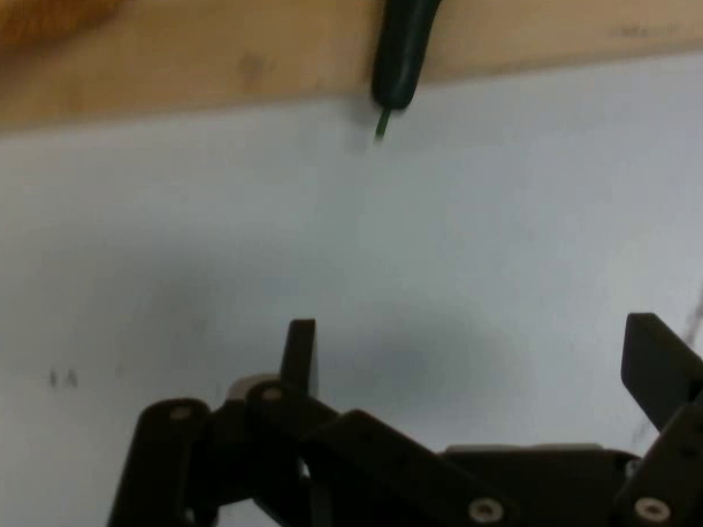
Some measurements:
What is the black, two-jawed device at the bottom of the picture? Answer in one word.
Gripper
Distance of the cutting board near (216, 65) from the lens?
324 mm.
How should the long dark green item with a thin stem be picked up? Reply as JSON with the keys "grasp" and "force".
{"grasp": "close the fingers across its narrow sides, not on the thin stem", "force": "gentle"}
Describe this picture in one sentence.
A black robot gripper is open above a whitish surface, with a dark green, stemmed, cucumber-like item on a light wooden board at the top and part of an orange-brown item in the top left corner.
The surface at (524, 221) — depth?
310 mm.
